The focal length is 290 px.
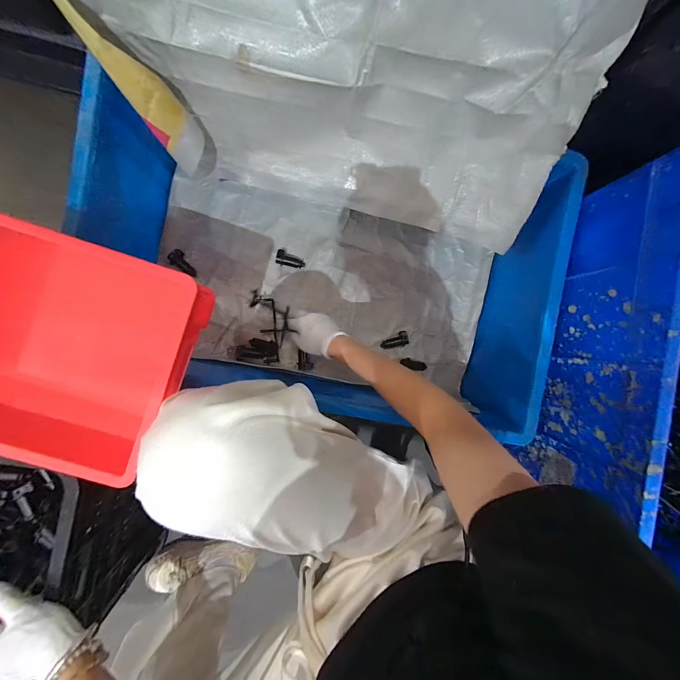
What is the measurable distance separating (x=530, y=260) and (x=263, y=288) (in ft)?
1.769

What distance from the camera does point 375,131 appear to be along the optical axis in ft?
1.519

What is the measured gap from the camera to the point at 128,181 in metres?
0.499

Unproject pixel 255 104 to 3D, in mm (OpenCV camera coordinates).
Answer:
(-133, -370, 448)

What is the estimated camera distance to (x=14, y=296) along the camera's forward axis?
16.32 inches

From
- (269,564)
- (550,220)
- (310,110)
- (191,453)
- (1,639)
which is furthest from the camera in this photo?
(269,564)

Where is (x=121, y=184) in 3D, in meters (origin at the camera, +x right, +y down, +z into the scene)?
(-0.370, -0.263, 0.485)

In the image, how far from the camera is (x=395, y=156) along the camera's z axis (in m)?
0.485

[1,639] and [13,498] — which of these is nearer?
[1,639]

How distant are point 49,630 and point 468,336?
780 mm

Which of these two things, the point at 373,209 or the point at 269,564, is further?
the point at 269,564

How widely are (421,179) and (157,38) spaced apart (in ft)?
1.378

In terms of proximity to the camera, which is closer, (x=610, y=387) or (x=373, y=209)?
(x=610, y=387)

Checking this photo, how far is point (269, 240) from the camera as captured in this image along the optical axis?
636 millimetres

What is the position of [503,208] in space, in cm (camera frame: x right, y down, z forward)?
(26.8, -21.7, 46.9)

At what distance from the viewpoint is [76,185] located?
40.4 cm

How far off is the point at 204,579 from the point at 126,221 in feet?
2.220

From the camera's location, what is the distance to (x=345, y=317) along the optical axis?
25.14 inches

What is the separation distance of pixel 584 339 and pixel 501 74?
1.283ft

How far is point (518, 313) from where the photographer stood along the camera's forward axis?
54.3 cm

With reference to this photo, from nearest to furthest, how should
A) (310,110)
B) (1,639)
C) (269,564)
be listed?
(1,639) → (310,110) → (269,564)

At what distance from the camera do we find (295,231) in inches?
24.99

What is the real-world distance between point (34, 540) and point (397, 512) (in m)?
0.591
